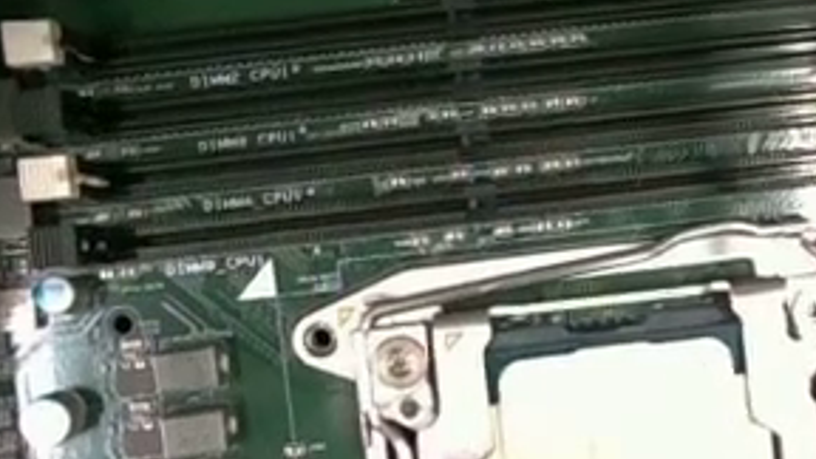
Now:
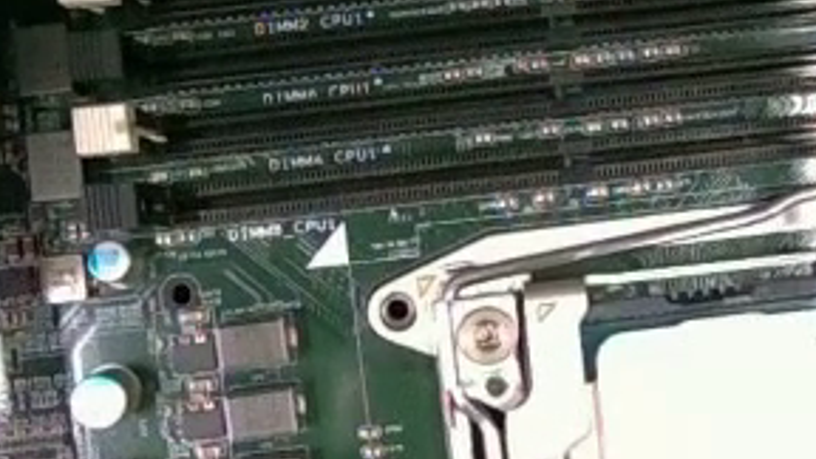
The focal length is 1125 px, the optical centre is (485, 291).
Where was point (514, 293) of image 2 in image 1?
[424, 323]
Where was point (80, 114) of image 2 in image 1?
[24, 164]
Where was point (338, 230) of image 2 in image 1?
[266, 266]
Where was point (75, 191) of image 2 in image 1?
[24, 230]
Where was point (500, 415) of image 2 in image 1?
[412, 434]
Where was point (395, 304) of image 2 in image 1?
[318, 333]
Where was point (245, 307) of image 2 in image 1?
[180, 336]
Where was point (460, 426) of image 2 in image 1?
[376, 444]
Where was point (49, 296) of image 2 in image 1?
[2, 325]
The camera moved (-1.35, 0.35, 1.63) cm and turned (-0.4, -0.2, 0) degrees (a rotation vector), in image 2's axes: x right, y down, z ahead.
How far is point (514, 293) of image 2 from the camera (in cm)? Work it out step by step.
Same point in image 1: (424, 323)
Lens distortion: small
With the camera's turn undone = (424, 323) rotated by (0.4, 0.2, 0) degrees = (428, 315)
Disparity in x = 428 - 514 = -86 px
Pixels from centre = 428 - 485 = -57 px
Depth = (focal length * move right - pixels from centre * move ahead) / disparity = (1125 * (-1.35) - (-57) * 1.63) / (-86) = (-1518.75 - (-92.91)) / (-86) = -1425.84 / (-86) = 16.6 cm
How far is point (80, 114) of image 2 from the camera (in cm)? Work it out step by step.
Same point in image 1: (24, 164)
Lens distortion: small
With the camera's turn undone = (24, 164) rotated by (0.4, 0.2, 0) degrees = (28, 156)
Disparity in x = 28 - 80 = -52 px
Pixels from centre = 28 - 485 = -457 px
Depth = (focal length * move right - pixels from centre * move ahead) / disparity = (1125 * (-1.35) - (-457) * 1.63) / (-52) = (-1518.75 - (-744.91)) / (-52) = -773.84 / (-52) = 14.9 cm
